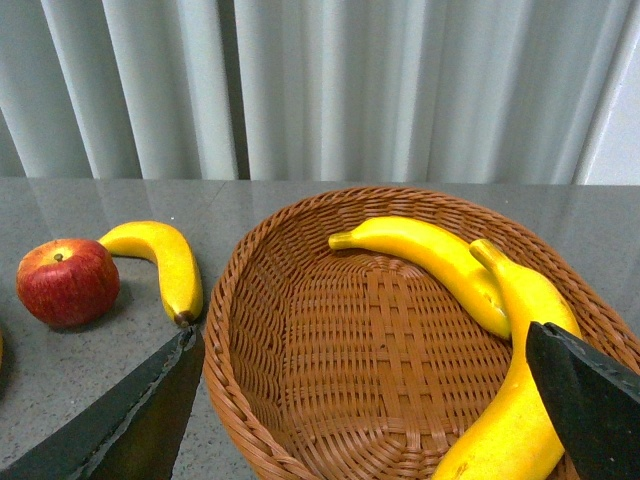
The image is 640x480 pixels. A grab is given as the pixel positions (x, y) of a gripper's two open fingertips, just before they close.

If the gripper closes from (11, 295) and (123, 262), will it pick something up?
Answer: Yes

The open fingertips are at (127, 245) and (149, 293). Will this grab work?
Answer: No

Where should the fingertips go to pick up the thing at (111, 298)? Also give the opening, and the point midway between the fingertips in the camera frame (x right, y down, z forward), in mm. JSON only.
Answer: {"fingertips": [[11, 298], [124, 272]], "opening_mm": 82, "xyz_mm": [-205, 33, 325]}

